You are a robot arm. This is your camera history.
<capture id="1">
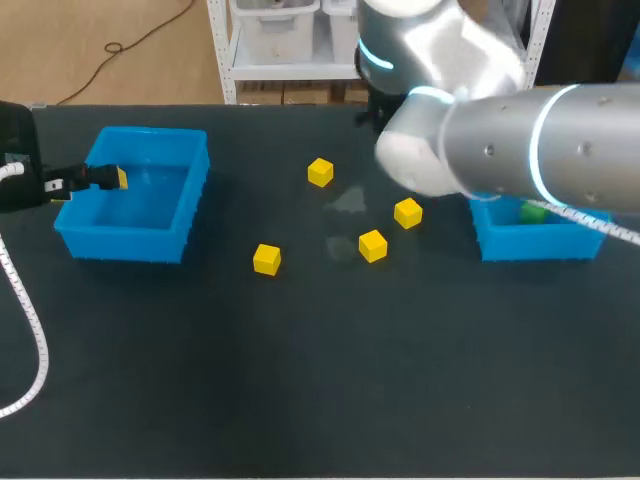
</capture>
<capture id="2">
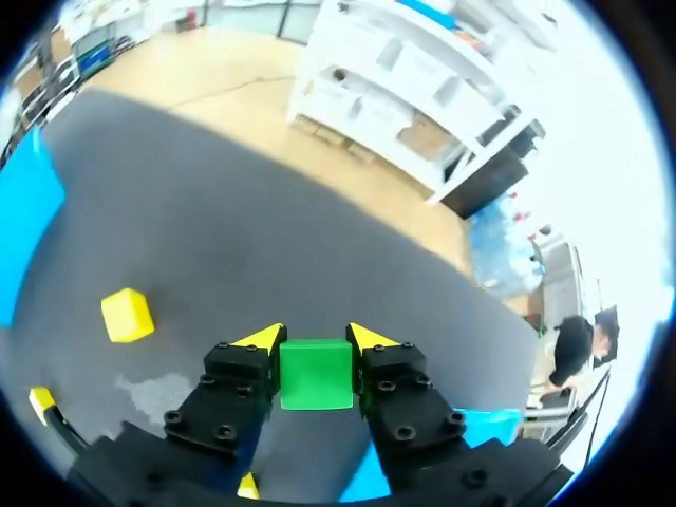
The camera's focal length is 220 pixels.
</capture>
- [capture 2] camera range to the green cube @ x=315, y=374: 0.08 m.
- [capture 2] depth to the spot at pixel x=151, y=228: 0.16 m.
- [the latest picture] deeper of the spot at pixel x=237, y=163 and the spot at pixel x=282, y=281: The spot at pixel x=237, y=163.
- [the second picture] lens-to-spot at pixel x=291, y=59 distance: 1.73 m.
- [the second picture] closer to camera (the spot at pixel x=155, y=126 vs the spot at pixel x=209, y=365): The spot at pixel x=209, y=365.
